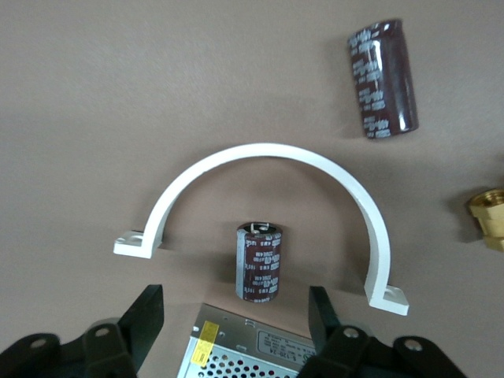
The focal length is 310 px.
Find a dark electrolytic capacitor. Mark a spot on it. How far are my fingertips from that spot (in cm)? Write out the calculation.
Where the fingertips would meet: pixel (235, 307), depth ≈ 16.4 cm
Dark electrolytic capacitor: pixel (260, 262), depth ≈ 19.2 cm
Forward = object depth − fingertip depth = 19.2 − 16.4 = 2.8 cm
Right of the fingertips ≈ 1.4 cm
Down from the fingertips ≈ -1.8 cm
Straight-line distance = √(forward² + right² + down²) = √(2.8² + 1.4² + (-1.8)²) = 3.6 cm
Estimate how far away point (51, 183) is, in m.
0.22
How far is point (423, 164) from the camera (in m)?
0.20
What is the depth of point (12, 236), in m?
0.23
